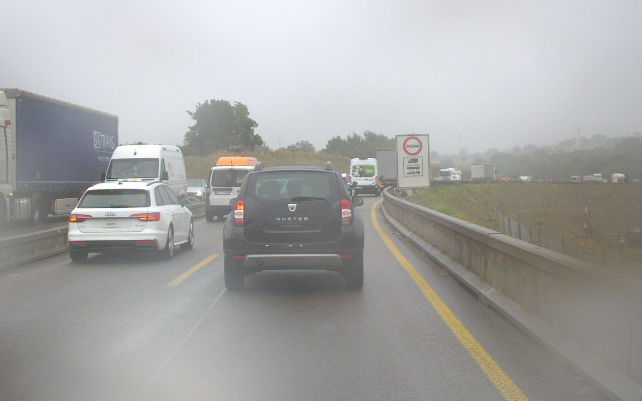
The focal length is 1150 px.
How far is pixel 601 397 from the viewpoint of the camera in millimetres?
7554

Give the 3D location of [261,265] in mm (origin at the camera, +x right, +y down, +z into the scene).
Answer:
(-709, 841, 14072)

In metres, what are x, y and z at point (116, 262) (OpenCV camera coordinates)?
(-3.41, 1.11, 19.31)

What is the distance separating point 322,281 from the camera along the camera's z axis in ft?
46.0

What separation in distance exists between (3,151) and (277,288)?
19.4 m

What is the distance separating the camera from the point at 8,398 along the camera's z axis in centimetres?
808

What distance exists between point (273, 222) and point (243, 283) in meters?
0.84

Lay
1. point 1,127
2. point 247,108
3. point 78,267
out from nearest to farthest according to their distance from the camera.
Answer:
1. point 247,108
2. point 78,267
3. point 1,127

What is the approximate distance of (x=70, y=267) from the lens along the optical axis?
19079 millimetres

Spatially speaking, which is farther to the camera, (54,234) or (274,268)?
(54,234)

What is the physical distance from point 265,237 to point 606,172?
5.80 metres

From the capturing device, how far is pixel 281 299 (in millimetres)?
13966

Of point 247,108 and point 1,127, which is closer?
point 247,108

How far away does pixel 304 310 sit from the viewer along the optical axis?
14.0 meters

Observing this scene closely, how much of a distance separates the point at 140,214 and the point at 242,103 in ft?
19.7

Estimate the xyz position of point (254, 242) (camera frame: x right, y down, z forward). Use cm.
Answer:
(-79, 57, 1410)

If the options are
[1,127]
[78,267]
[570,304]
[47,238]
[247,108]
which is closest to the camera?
[570,304]

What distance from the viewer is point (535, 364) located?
8866mm

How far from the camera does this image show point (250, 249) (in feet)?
46.1

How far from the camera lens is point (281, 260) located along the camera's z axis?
13978mm

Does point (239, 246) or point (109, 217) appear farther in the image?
point (109, 217)

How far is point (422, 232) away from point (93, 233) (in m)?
7.49

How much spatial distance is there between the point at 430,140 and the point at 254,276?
29.4m
